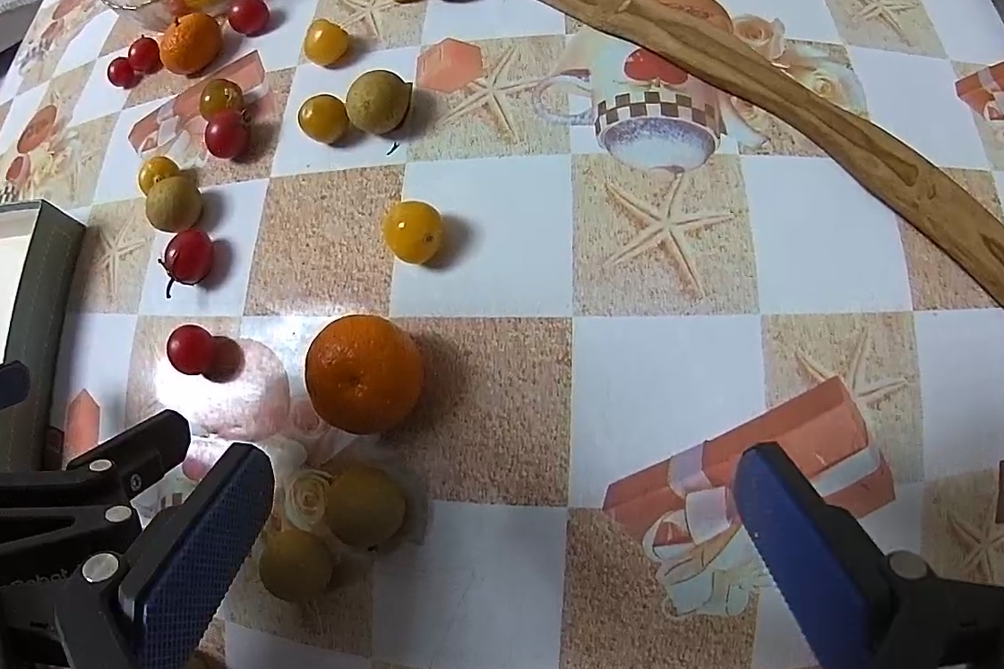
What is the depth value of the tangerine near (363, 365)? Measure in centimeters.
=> roughly 16.2 cm
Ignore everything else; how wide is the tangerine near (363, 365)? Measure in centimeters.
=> roughly 3.7 cm
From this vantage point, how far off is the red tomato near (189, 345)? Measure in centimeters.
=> roughly 19.0 cm
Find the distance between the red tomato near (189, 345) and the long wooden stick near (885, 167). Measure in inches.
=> roughly 11.1 in
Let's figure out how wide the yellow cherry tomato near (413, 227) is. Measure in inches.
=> roughly 0.8 in
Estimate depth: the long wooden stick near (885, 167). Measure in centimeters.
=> roughly 17.3 cm
